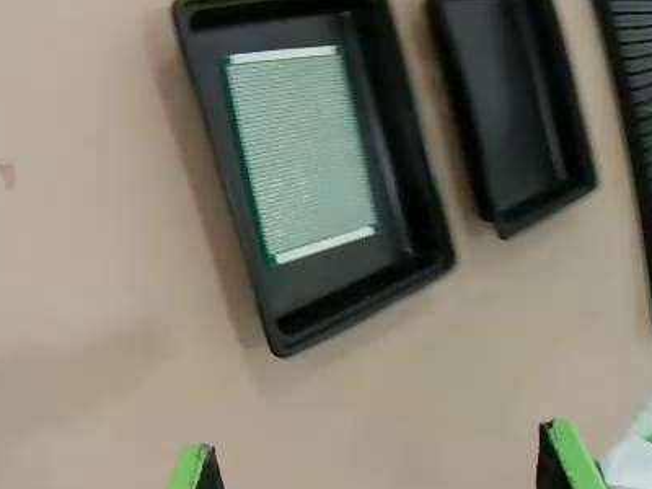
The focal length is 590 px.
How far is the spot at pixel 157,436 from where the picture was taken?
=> 28.8cm, roughly.
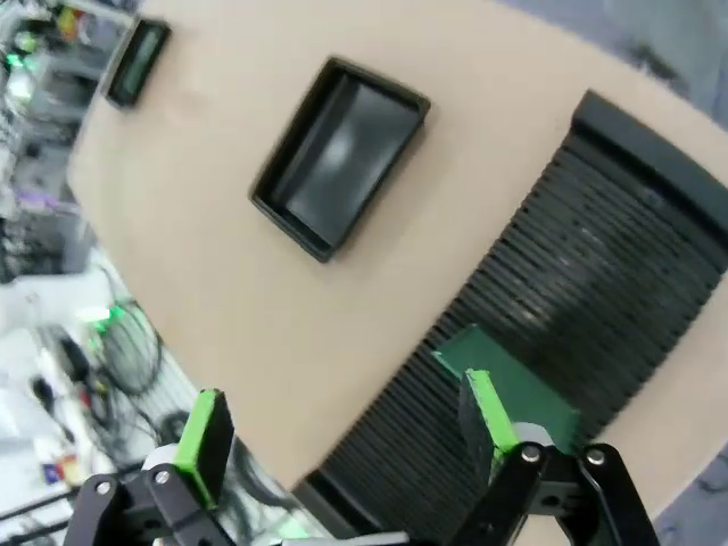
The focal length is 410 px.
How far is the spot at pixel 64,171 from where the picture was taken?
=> 239.6cm, roughly.
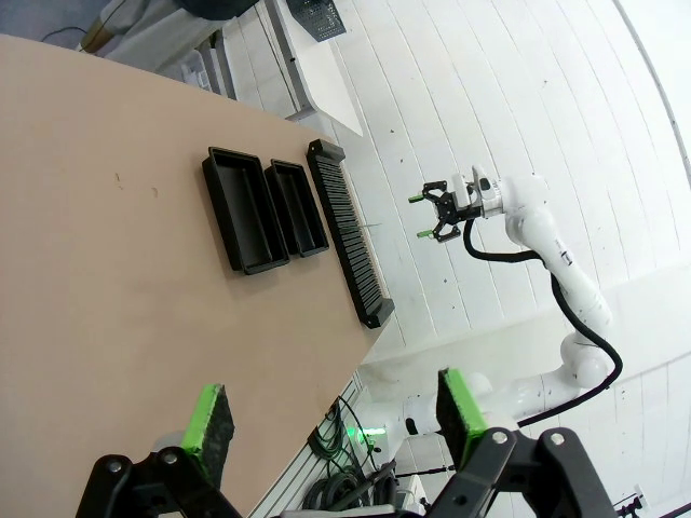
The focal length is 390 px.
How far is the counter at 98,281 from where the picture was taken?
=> 32.3cm, roughly.
